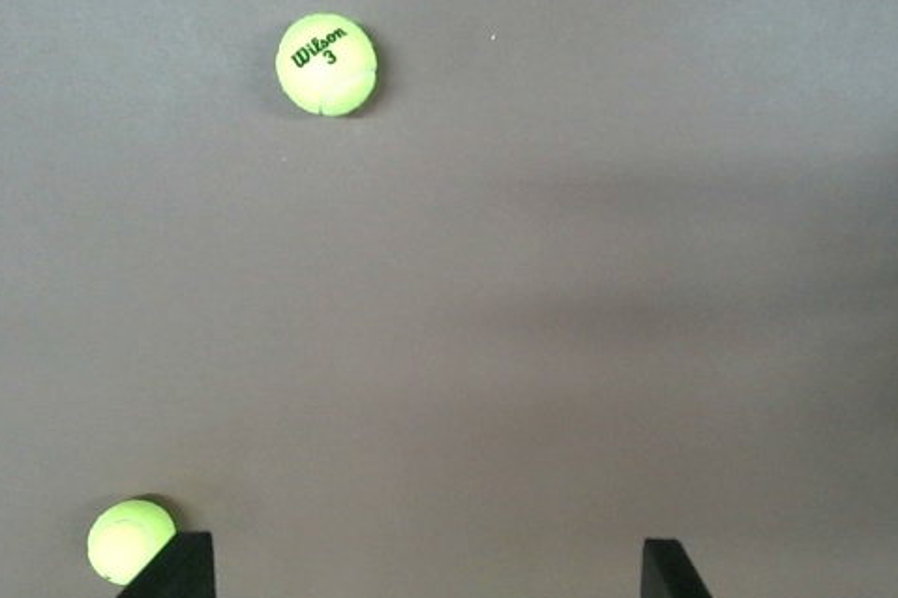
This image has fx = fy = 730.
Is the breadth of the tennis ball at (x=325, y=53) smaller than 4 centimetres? No.
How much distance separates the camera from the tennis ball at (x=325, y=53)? 48.2 centimetres.
